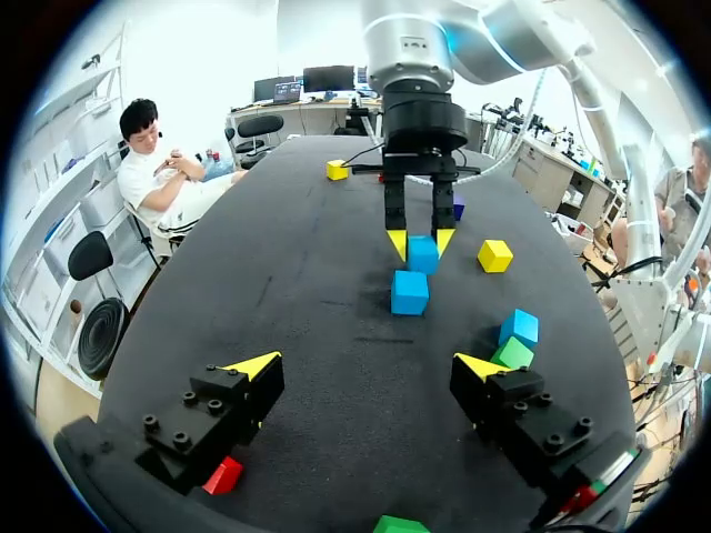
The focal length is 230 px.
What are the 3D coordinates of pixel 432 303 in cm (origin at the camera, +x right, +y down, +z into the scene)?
(6.8, 3.3, 23.2)

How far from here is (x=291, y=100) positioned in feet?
6.405

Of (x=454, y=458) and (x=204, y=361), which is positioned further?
(x=204, y=361)

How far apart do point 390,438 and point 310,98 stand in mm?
2835

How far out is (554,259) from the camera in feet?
0.984

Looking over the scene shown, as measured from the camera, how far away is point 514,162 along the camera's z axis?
1700 millimetres

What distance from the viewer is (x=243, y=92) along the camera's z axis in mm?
1998

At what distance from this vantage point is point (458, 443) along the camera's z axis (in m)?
0.137

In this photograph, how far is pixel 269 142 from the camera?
2.384 metres

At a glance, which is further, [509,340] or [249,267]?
[249,267]

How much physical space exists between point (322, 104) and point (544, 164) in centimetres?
209.0

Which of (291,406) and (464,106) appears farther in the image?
(464,106)

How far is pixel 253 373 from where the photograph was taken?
0.267 ft

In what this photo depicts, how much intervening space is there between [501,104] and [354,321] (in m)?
3.021

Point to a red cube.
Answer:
[222,474]

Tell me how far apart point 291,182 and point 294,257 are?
21.3 centimetres

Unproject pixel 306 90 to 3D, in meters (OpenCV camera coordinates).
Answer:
(-0.728, -2.192, 2.134)

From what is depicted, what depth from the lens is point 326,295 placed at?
233mm
